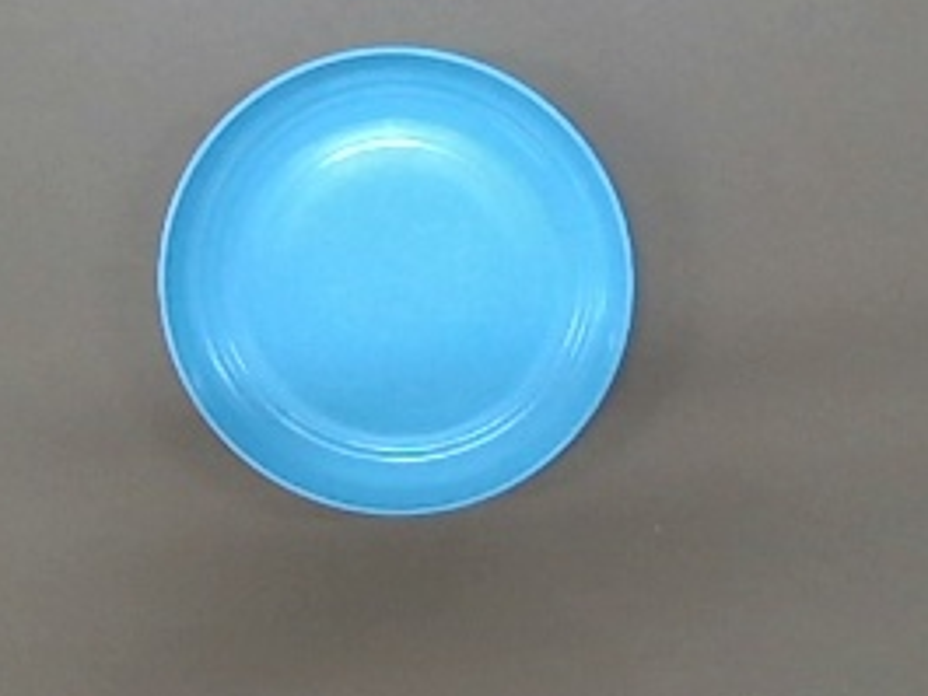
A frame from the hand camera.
breadth of the blue plate at pixel x=400, y=281 (mm): 198
